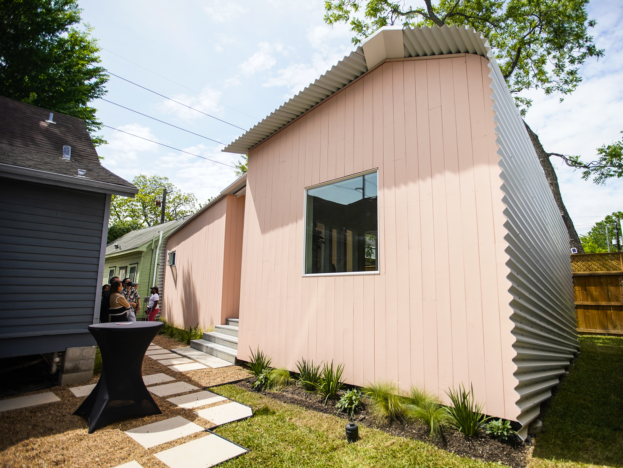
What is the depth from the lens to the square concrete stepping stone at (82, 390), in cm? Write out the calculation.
Edges: (69, 389), (96, 384)
Real size across the line of sight ~ 34.5 cm
Apparent size = sqrt((96 - 69)**2 + (389 - 384)**2) = 27 px
Focal length ~ 330 px
Distance from the camera = focal length * real size / apparent size = 330 * 34.5 / 27 = 421.7 cm
